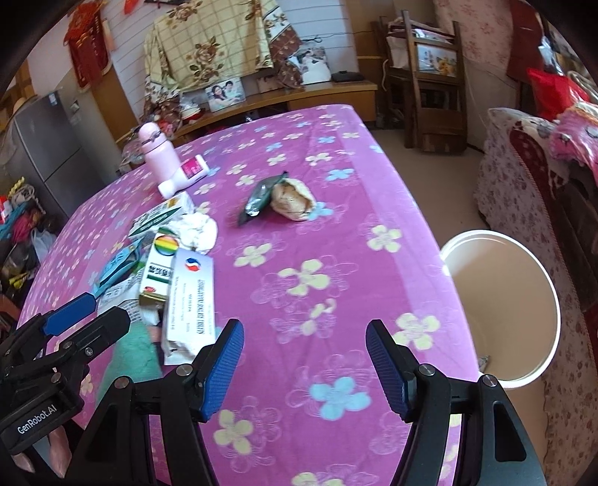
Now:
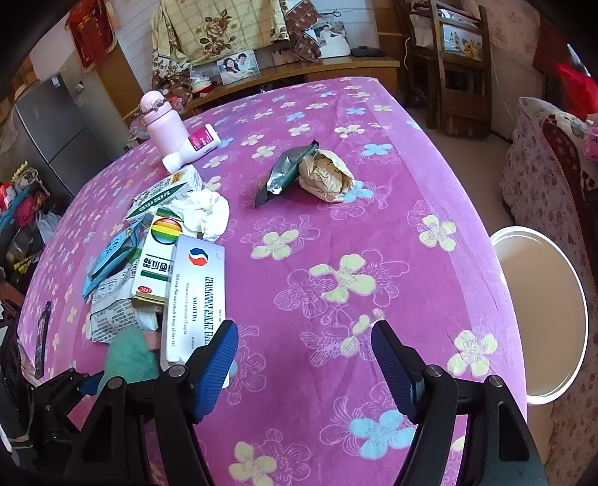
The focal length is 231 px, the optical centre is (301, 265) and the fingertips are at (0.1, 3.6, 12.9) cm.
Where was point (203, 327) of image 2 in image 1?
[196, 316]
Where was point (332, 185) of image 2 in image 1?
[297, 206]
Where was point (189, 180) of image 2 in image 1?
[183, 204]
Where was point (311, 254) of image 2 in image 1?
[280, 261]
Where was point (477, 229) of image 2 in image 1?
[421, 233]
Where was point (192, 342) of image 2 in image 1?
[187, 328]
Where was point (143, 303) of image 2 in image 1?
[147, 301]
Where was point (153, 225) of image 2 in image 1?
[156, 240]
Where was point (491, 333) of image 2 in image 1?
[432, 315]
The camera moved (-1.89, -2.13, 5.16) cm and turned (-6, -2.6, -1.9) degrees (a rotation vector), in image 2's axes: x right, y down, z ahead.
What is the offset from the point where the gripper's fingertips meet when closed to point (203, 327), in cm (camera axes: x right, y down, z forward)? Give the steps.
In image 1: (196, 316)
Lens distortion: small
Corrected for the turn = (196, 316) rotated by (6, 2.6, 1.9) degrees = (209, 287)
Parallax in y = 287 − 327 = -40 px
Pixels from centre = 287 − 265 = 22 px
Depth = (focal length × move down − pixels from centre × move ahead) ÷ parallax = (231 × (-2.13) − 22 × 5.16) ÷ (-40) = (-492.03 − 113.52) ÷ (-40) = -605.55 ÷ (-40) = 15.1 cm
Right of the camera ≈ -7.0 cm
Down from the camera ≈ 4.4 cm
From the fingertips = (right, down, depth) − fingertips = (-7.0, 4.4, 15.1) − (0.1, 3.6, 12.9) = (-7.1, 0.8, 2.2) cm
Is that point where the fingertips would close? no
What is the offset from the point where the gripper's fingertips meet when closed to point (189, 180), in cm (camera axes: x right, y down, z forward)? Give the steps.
In image 1: (183, 204)
Lens distortion: too large to triangulate
Depth by eye ≈ 25.9 cm
Right of the camera ≈ -14.5 cm
Down from the camera ≈ -11.1 cm
From the fingertips = (right, down, depth) − fingertips = (-14.5, -11.1, 25.9) − (0.1, 3.6, 12.9) = (-14.6, -14.7, 13.0) cm
Is that point where the fingertips would close? no
